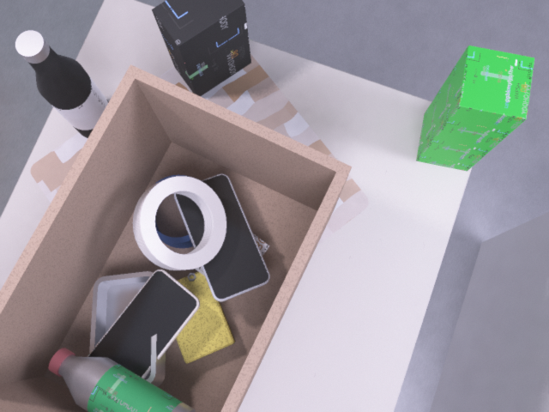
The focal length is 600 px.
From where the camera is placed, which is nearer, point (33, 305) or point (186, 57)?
point (33, 305)

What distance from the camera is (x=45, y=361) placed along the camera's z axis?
77.0 centimetres

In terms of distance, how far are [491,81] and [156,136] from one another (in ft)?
1.354

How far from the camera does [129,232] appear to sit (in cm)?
82.5

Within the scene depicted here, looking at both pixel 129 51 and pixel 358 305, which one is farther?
pixel 129 51

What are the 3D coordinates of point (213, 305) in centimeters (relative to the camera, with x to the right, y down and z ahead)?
(-7.9, 12.8, 77.4)

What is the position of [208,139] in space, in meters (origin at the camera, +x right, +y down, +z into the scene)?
(-0.081, -0.082, 0.737)

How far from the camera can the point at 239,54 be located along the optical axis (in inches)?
32.64

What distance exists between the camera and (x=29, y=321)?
664 mm

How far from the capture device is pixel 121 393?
655 mm

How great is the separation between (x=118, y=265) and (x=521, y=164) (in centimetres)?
115.6

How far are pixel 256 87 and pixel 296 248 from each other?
24.2cm

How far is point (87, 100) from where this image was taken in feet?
2.464

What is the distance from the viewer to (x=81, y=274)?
0.751 meters

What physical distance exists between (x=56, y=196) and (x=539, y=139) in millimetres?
1347

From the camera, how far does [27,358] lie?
27.75 inches

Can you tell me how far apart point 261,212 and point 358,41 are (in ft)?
3.189

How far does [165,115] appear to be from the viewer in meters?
0.725

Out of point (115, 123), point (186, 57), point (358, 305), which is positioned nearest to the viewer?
point (115, 123)

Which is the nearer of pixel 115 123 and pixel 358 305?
pixel 115 123

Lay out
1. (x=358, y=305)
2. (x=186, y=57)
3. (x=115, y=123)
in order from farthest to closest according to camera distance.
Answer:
1. (x=358, y=305)
2. (x=186, y=57)
3. (x=115, y=123)

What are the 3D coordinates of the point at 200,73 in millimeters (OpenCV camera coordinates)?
(-99, -177, 804)

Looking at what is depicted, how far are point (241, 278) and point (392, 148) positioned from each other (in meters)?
0.287
